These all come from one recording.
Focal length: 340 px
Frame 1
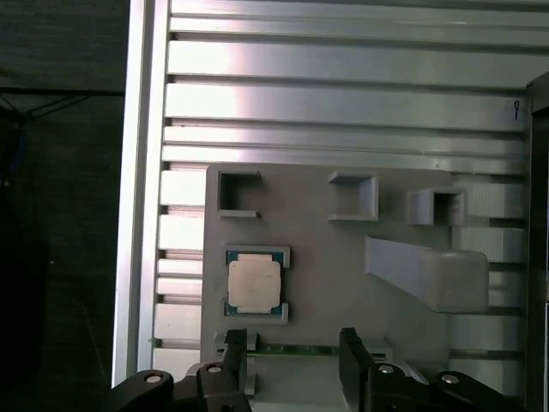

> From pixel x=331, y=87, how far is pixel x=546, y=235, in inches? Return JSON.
{"estimate_in": 8.8}
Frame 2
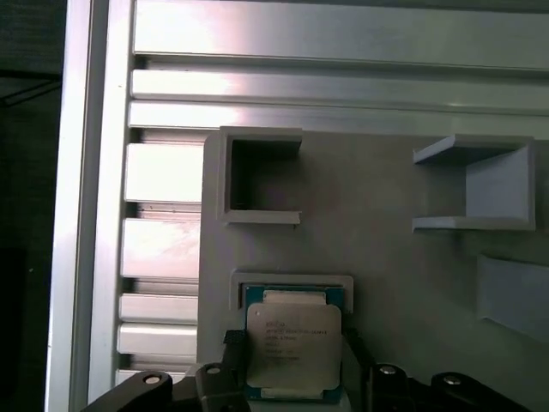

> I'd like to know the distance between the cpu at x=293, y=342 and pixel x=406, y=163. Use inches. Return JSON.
{"estimate_in": 4.1}
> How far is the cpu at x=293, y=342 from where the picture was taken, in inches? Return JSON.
{"estimate_in": 5.9}
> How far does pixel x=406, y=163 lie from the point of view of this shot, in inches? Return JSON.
{"estimate_in": 6.8}
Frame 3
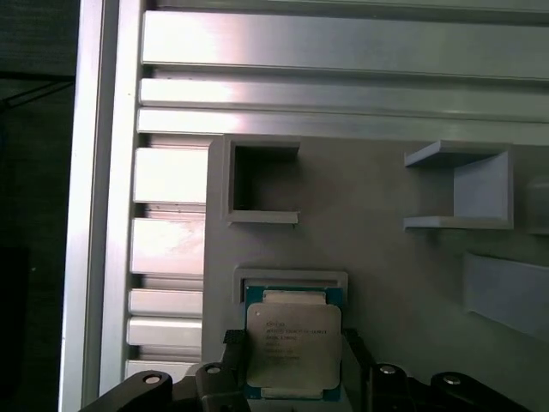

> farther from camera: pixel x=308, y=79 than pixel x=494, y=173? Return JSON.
{"estimate": true}
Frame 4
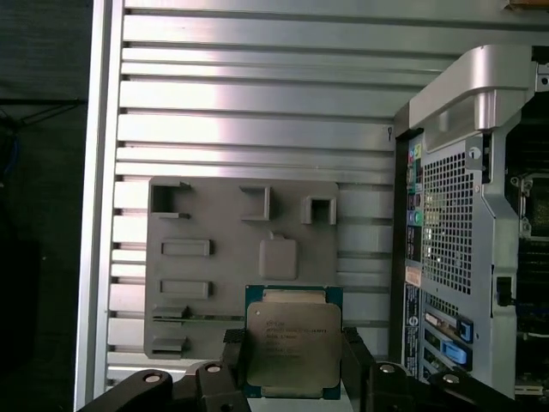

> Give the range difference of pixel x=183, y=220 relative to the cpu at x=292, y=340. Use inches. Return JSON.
{"estimate_in": 9.4}
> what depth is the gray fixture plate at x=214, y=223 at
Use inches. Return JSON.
{"estimate_in": 15.4}
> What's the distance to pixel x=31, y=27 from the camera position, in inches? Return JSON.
{"estimate_in": 50.2}
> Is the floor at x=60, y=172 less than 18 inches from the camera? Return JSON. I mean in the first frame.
{"estimate": false}
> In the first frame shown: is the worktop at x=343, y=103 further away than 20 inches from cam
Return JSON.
{"estimate": false}
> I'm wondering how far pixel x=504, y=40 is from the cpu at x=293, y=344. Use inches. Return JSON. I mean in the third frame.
{"estimate_in": 8.1}
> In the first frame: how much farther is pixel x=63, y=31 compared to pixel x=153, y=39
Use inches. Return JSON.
{"estimate_in": 34.4}
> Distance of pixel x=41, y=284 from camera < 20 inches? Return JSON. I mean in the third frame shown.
{"estimate": false}
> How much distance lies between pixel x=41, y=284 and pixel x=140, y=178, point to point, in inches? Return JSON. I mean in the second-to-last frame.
{"estimate_in": 42.1}
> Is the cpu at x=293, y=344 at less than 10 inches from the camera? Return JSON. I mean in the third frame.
{"estimate": true}
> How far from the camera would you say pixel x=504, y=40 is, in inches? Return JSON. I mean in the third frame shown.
{"estimate_in": 7.7}
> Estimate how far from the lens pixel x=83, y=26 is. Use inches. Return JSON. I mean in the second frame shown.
{"estimate_in": 7.1}
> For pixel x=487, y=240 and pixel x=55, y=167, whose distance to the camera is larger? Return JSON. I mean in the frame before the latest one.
{"estimate": "pixel x=55, y=167"}
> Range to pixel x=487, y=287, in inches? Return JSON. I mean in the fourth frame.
{"estimate_in": 9.1}
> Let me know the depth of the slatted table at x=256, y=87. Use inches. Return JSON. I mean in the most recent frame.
{"estimate_in": 15.8}
